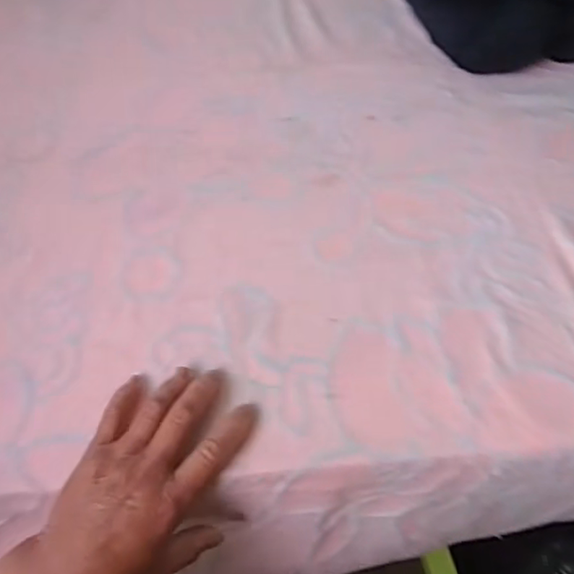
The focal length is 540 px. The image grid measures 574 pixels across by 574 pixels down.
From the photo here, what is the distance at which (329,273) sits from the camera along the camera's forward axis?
467 mm

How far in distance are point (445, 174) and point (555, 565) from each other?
44.0 centimetres

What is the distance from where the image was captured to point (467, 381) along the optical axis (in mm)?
425

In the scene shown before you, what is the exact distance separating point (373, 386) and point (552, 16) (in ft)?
1.58

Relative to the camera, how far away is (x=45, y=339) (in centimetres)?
41.7

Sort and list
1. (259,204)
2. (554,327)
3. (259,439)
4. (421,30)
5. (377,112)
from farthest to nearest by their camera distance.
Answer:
(421,30) > (377,112) > (259,204) > (554,327) > (259,439)

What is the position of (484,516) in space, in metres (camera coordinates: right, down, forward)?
(0.148, 0.173, 0.461)

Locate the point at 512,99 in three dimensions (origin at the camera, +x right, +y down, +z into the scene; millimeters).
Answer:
(257, -219, 635)

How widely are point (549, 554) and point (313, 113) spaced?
545 mm

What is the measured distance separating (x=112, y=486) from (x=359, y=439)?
166 mm

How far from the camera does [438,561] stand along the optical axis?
62.7 cm

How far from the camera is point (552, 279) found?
0.48 meters

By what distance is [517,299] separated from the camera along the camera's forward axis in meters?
0.47

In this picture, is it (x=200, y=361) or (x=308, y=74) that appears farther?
(x=308, y=74)

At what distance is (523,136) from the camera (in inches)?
23.47

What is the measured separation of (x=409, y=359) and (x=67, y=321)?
0.27 meters

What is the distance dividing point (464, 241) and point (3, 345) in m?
0.40

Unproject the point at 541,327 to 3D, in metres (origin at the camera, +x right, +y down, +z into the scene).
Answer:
(0.195, 0.028, 0.455)

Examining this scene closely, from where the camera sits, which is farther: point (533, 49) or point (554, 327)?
point (533, 49)

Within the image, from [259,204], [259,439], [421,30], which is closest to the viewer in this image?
[259,439]

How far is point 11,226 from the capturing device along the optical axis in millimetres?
477

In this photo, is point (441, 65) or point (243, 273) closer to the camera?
point (243, 273)

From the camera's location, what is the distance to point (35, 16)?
2.281 feet
